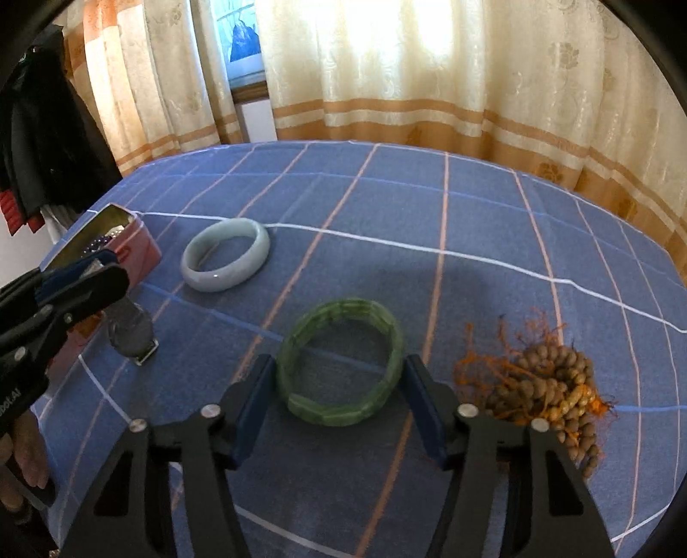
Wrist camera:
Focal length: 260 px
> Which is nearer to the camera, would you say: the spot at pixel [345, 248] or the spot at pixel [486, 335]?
The spot at pixel [486, 335].
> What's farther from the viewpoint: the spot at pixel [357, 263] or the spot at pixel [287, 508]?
The spot at pixel [357, 263].
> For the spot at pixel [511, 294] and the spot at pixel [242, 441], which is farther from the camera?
The spot at pixel [511, 294].
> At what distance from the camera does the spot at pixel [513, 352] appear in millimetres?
Approx. 118 millimeters.
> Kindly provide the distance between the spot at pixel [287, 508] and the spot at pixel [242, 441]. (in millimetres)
Approx. 50 millimeters.
